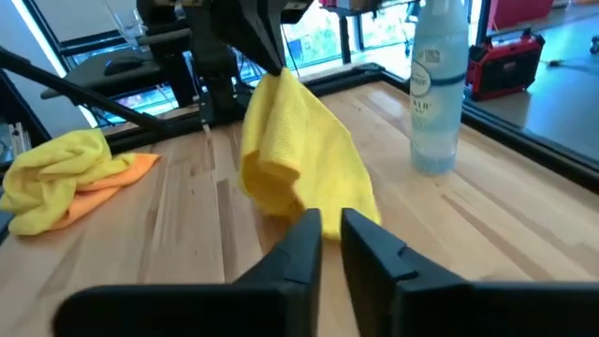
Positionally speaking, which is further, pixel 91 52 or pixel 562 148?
pixel 91 52

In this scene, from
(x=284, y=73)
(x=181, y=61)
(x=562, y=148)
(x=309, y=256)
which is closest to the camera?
(x=309, y=256)

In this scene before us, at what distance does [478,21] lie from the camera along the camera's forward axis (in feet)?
9.507

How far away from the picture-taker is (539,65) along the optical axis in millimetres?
2754

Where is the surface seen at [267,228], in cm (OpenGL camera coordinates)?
(-4.7, -7.3, -37.5)

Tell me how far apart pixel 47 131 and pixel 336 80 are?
613 mm

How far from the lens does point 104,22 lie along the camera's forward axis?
9.342 feet

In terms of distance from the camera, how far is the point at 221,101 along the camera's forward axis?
2.113 feet

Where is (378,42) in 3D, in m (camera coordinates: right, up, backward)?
(0.858, 1.494, -3.575)

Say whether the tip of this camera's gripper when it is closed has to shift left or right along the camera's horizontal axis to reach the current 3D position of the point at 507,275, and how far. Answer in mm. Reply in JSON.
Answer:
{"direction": "right", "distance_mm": 171}

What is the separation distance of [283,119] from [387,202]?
0.195 meters

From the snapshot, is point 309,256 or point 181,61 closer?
point 309,256

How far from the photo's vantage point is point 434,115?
1.163 feet

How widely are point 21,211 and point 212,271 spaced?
0.346m

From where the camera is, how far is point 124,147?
63.5cm

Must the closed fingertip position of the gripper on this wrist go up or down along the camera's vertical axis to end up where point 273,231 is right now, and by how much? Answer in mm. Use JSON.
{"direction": "down", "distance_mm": 57}

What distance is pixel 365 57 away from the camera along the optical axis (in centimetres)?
352.7

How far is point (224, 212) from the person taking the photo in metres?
0.415

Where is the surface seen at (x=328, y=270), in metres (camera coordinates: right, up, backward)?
(0.024, -0.102, -0.310)

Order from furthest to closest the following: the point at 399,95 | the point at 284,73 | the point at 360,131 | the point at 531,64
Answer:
the point at 531,64, the point at 399,95, the point at 360,131, the point at 284,73

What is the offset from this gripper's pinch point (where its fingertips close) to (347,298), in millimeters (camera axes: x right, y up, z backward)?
(28, -100, -171)

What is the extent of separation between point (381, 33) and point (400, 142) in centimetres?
348.1

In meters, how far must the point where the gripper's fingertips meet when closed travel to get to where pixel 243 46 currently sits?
0.228

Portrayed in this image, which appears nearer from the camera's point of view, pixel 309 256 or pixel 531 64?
pixel 309 256

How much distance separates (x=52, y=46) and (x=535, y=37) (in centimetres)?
411.2

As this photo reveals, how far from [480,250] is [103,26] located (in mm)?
3608

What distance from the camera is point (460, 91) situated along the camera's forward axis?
1.124ft
